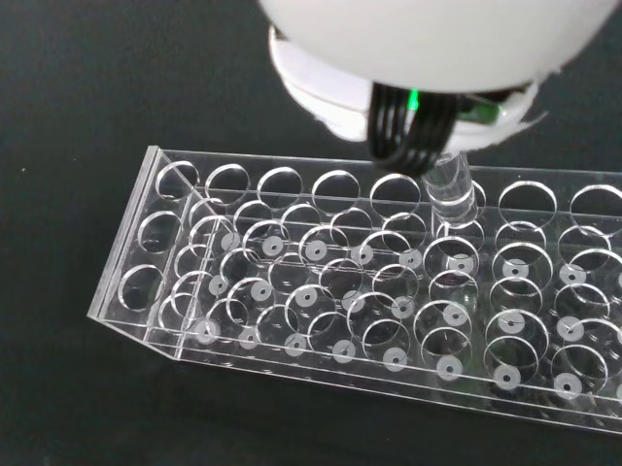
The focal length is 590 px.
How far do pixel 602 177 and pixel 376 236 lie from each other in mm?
106

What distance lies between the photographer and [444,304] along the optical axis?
0.270 metres

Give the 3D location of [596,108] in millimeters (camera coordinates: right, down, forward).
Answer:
(140, -62, 297)

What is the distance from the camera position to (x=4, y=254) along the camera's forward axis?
350mm

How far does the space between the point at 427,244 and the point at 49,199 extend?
228 mm

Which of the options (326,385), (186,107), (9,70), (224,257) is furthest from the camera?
(9,70)

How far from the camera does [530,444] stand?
0.243 metres

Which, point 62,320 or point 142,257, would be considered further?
point 62,320

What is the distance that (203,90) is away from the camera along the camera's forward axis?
36.5 centimetres

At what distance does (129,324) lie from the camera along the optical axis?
237 mm

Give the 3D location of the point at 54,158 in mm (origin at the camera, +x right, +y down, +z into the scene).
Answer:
(-161, -47, 371)

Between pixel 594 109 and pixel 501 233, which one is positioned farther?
pixel 594 109

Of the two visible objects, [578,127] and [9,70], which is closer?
[578,127]

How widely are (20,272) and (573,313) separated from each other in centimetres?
29.1

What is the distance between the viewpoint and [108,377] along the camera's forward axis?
30.1 cm

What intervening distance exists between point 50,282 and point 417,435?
215mm

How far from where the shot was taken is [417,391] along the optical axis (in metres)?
0.262

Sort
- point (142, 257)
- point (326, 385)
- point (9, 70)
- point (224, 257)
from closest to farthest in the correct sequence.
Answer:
1. point (142, 257)
2. point (326, 385)
3. point (224, 257)
4. point (9, 70)

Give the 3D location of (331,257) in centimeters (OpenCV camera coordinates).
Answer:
(0.9, 1.2, 29.4)

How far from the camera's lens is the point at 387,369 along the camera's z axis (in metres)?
0.268

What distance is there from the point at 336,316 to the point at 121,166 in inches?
6.53

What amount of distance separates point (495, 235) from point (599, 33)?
133 mm

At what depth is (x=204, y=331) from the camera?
295 mm
